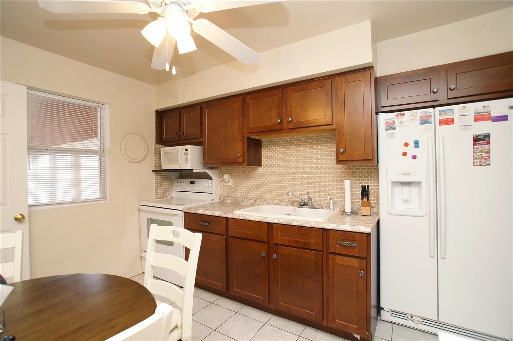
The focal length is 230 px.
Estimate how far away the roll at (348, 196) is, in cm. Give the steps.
Opposite edges: (346, 178), (348, 214)
True size ≈ 33.5 cm
Size in pixels = sqrt((348 - 346)^2 + (214 - 178)^2) = 36 px
Distance = focal length * true size / size in pixels = 230 * 33.5 / 36 = 214.0 cm
